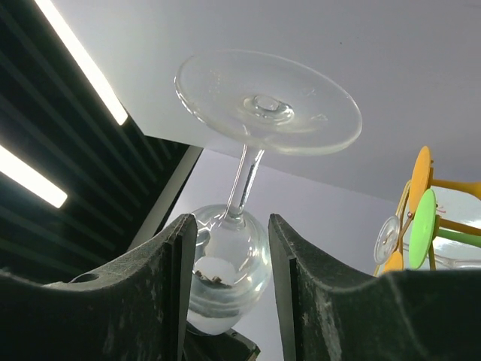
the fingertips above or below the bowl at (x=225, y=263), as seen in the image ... Above
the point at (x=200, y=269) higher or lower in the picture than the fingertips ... Lower
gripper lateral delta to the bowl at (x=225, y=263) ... Left by 4 millimeters
